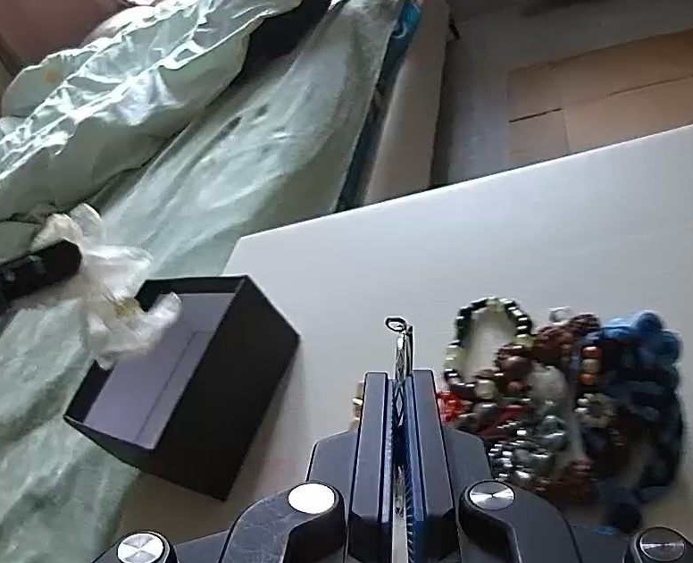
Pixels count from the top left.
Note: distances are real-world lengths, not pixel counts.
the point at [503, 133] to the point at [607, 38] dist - 17.1 in.
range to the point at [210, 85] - 29.7 in.
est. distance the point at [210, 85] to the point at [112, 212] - 9.2 in.
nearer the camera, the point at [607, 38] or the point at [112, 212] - The point at [112, 212].
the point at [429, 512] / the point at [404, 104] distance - 36.7 in.
